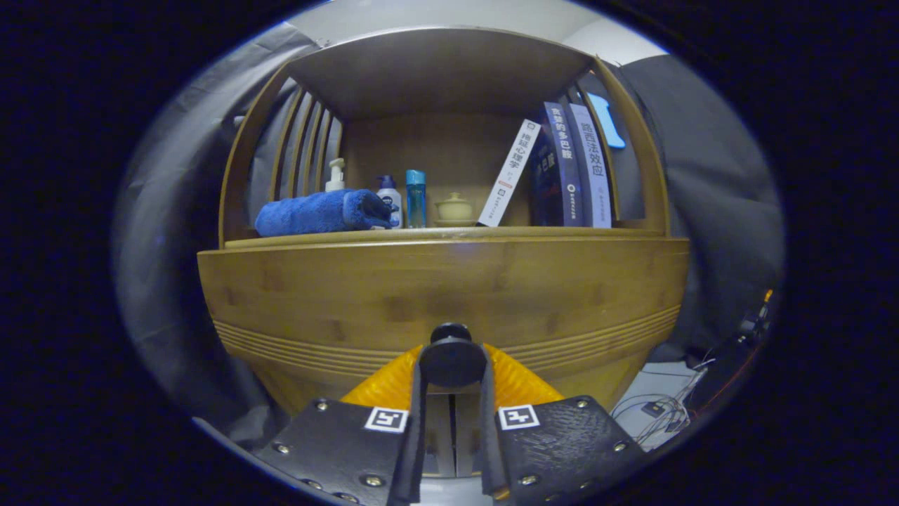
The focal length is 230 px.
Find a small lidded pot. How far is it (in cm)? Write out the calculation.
Location: (454, 209)
Endpoints: (437, 210), (473, 208)
Span in pixels = sqrt((473 - 437)**2 + (210 - 208)**2) = 36 px
Real span ~ 6.6 cm
Distance from the camera = focal length * real span / span in pixels = 230 * 6.6 / 36 = 42.2 cm
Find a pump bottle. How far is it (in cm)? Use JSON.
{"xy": [336, 176], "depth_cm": 41.4}
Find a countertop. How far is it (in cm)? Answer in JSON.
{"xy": [449, 235], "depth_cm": 17.1}
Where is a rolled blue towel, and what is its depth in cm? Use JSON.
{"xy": [319, 212], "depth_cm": 22.6}
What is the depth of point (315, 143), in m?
0.35
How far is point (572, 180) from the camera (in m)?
0.30
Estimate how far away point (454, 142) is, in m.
0.50
